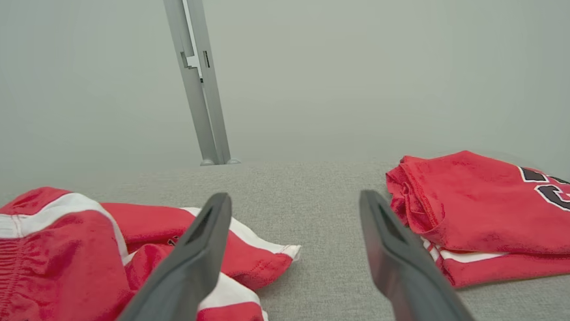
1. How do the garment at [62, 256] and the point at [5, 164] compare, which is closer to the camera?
garment at [62, 256]
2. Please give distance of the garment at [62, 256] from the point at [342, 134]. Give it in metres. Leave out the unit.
0.675
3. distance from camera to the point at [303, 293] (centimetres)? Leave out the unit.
25.5
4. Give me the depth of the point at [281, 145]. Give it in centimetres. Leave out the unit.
81.1
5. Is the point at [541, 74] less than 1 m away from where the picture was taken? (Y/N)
Y
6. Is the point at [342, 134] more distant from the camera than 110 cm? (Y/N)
N
